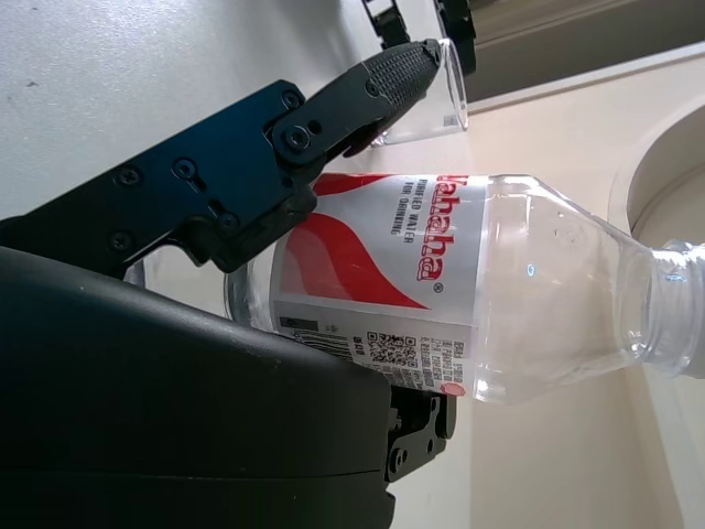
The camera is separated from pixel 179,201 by 76 mm.
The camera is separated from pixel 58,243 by 67 mm.
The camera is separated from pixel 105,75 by 144 mm.
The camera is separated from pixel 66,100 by 132 mm.
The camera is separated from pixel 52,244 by 66 mm.
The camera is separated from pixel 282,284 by 104 mm.
